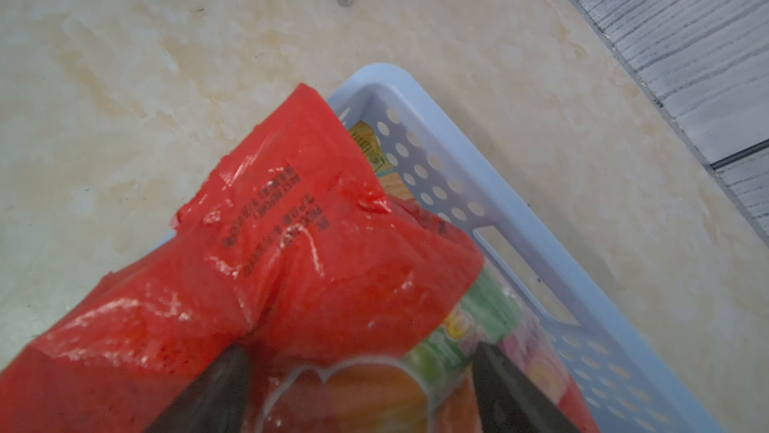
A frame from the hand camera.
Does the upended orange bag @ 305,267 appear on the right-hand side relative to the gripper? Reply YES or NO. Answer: NO
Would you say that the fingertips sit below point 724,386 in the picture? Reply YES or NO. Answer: NO
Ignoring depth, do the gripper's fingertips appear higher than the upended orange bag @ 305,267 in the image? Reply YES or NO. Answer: NO
